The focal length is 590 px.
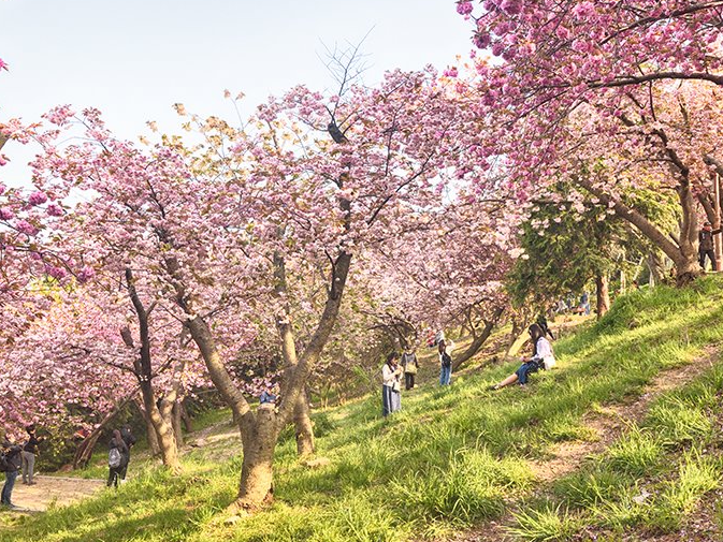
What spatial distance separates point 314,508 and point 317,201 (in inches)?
196

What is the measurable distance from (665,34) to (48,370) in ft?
60.6

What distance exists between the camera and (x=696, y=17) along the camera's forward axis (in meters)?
7.21

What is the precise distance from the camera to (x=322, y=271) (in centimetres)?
1099

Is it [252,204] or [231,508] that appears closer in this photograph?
[231,508]

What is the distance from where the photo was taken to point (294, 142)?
10716mm

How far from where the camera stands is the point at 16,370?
16082mm

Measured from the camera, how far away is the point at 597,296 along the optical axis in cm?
2173

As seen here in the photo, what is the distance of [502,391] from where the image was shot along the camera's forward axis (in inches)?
498

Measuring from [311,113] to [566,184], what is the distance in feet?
30.1

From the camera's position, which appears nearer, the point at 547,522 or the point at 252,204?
the point at 547,522

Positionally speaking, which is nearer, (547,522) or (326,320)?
(547,522)

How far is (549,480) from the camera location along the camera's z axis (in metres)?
7.37

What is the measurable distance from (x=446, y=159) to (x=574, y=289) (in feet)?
37.0

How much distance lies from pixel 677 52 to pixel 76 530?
11471mm

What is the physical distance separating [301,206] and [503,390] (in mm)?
6029

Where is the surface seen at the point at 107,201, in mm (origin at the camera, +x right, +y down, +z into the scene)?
(-4430, -1221, 9898)

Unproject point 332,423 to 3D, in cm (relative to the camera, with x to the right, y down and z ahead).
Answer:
(-85, 430, 1664)

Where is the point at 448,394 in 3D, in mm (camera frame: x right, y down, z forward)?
(2123, 3051, 14811)

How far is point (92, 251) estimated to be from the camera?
9152 mm

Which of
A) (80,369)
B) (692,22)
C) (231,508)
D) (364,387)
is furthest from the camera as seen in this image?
(364,387)

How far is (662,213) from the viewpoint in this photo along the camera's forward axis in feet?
59.2

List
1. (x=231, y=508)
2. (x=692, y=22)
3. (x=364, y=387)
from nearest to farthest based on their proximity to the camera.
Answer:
(x=692, y=22), (x=231, y=508), (x=364, y=387)
